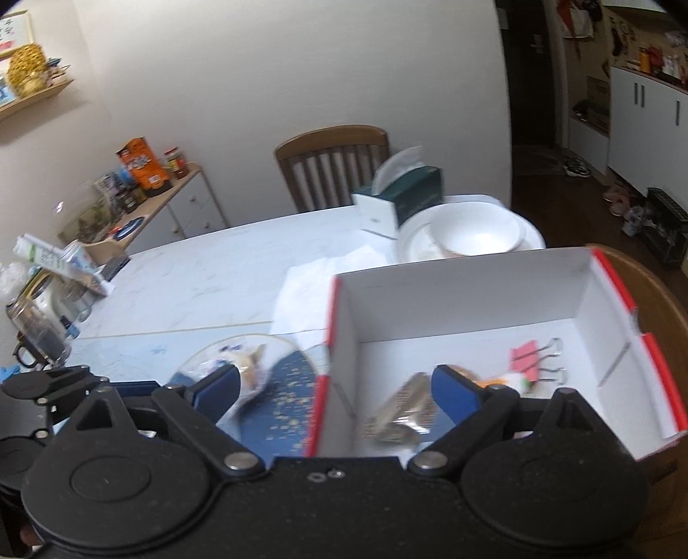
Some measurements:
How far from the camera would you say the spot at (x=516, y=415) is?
7.7 centimeters
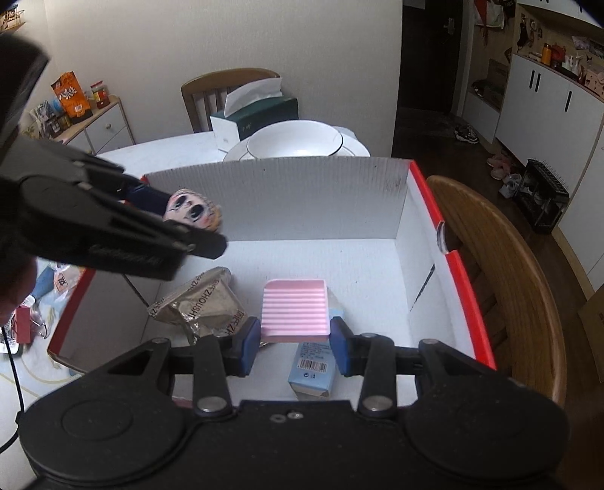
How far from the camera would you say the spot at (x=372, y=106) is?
108.1 centimeters
